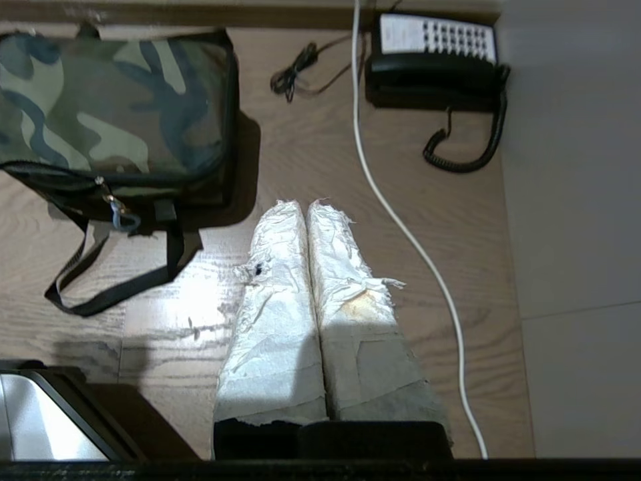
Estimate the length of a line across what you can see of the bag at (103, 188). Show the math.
Actual size ≈ 38.4 cm
Opposite edges: (98, 312), (110, 41)
Size in pixels = √((110 - 98)² + (312 - 41)²) = 271 px
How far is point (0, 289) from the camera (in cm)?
66.7
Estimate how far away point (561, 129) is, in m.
0.571
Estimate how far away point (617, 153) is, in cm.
47.6
